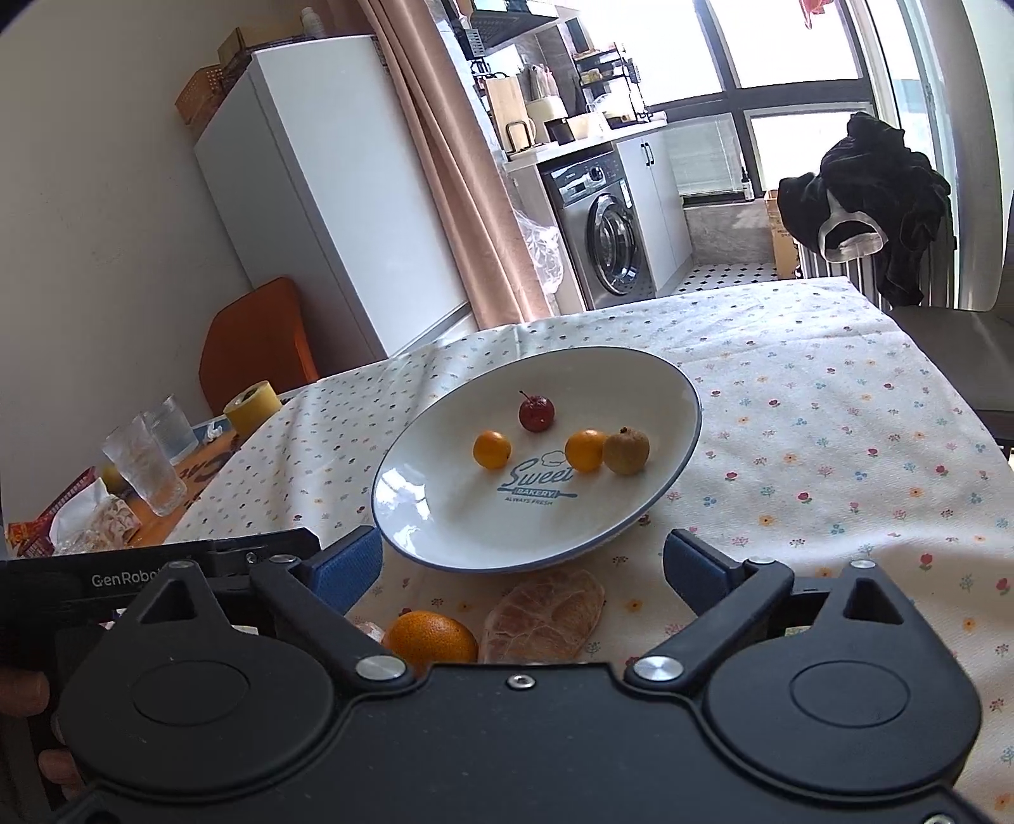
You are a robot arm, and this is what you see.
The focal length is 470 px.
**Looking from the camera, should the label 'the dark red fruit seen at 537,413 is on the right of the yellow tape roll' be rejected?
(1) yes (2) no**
2

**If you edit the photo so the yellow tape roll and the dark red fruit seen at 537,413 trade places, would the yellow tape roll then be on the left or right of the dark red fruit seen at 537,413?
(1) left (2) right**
2

